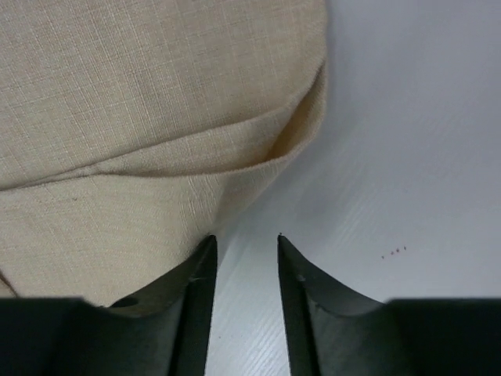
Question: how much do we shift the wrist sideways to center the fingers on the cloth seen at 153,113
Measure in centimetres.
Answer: 3.9 cm left

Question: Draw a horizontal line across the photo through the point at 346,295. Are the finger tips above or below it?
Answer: above

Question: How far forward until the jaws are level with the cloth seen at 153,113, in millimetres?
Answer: 30 mm

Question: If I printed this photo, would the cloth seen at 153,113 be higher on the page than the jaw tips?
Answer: yes

